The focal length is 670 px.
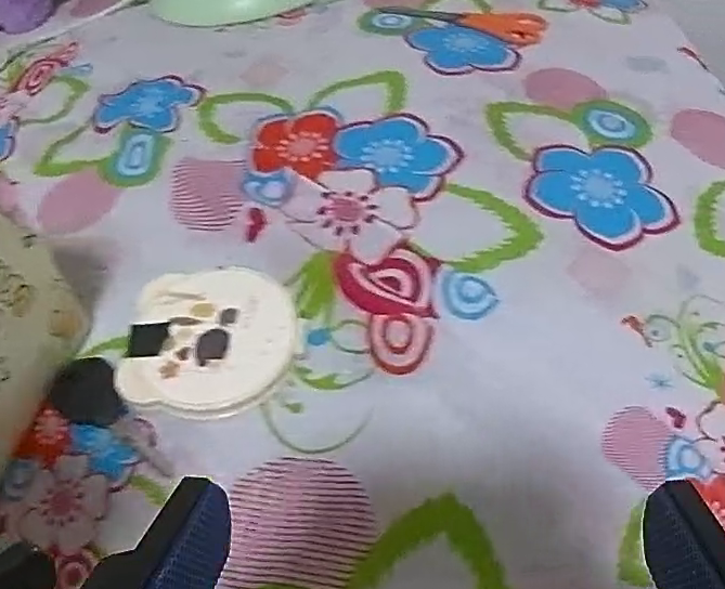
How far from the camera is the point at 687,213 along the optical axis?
1.019ft

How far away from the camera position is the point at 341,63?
1.400 ft

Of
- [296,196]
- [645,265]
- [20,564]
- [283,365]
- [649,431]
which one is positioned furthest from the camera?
[296,196]

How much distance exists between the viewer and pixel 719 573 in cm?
7.9

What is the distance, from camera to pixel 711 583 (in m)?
0.079

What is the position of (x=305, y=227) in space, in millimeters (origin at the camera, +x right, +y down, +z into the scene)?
(-28, -32, 319)

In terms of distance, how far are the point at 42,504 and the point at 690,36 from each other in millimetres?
757

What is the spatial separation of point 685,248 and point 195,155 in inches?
10.50

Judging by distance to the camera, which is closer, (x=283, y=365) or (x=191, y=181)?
(x=283, y=365)

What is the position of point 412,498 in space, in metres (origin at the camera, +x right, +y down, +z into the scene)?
(0.017, 0.071, 0.224)

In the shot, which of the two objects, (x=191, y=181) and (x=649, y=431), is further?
(x=191, y=181)

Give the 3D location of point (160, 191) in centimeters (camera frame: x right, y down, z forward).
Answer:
(-11.0, -5.6, 34.9)

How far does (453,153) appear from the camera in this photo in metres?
0.352

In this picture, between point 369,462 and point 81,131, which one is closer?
point 369,462

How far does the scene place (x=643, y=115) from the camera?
0.372 meters

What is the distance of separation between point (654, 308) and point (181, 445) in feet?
0.672

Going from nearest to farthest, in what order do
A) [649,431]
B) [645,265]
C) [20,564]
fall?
1. [20,564]
2. [649,431]
3. [645,265]

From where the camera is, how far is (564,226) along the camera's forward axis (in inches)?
12.14

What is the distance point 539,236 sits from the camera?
12.03 inches

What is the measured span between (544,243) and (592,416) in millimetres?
94

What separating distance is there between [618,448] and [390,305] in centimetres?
11.1

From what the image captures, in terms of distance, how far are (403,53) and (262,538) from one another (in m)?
0.332

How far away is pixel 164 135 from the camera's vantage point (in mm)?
383
